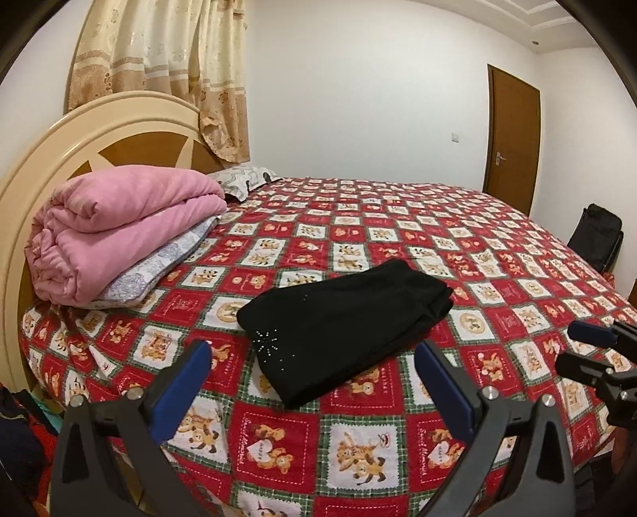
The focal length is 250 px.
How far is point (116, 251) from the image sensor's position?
0.317 meters

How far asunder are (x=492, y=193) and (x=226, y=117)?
8.988 ft

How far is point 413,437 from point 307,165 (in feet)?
7.773

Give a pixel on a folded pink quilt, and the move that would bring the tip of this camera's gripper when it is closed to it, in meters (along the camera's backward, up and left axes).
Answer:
(120, 235), offset (-0.201, 0.099, 0.339)

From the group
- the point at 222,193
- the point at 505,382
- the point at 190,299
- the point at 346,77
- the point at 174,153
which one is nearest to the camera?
the point at 505,382

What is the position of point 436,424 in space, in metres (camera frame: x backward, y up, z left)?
(-0.205, -0.171, -0.139)

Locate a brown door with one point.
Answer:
(514, 139)

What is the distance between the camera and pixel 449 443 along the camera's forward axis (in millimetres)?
184

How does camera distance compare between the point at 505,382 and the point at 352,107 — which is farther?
the point at 352,107

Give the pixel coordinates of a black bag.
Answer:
(597,239)

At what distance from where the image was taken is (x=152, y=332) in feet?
1.013

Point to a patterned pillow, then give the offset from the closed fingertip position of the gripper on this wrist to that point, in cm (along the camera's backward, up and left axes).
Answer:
(243, 179), offset (-86.9, 44.2, 30.1)

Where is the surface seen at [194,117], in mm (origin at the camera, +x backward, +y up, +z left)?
(-989, 815, 615)

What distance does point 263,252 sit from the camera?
553 millimetres

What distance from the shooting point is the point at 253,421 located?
0.223 m

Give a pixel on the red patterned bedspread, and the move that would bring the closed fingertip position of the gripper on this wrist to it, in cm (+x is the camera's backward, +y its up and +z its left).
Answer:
[398, 223], offset (-58.5, 18.4, -27.3)

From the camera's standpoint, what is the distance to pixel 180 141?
929mm

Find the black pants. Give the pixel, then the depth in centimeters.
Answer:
(342, 322), 30.0 centimeters

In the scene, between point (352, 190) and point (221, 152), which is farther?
point (221, 152)

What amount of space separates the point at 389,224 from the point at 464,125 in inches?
88.74

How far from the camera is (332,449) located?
19.9 cm

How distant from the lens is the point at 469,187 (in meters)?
2.153

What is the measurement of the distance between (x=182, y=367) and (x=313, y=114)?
243.2 cm
